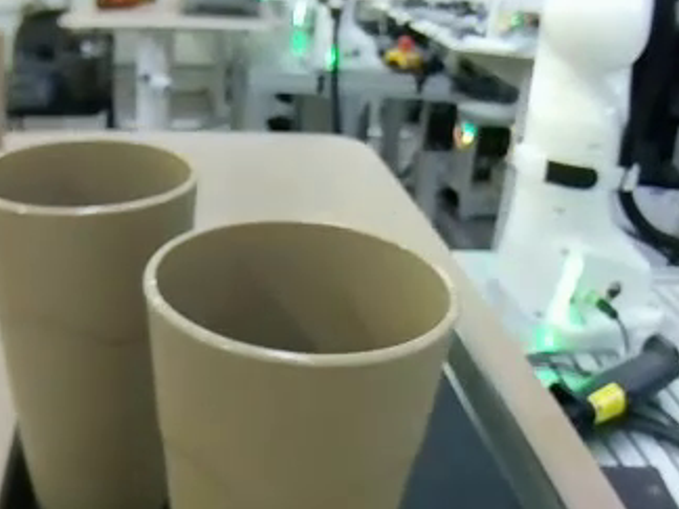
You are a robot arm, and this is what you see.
pixel <659, 384> depth value:
70 cm
viewer distance to pixel <487, 36>:
231 cm
camera-to-pixel <76, 438> distance:
28 cm
pixel <380, 216> z distance from camera:
70 cm
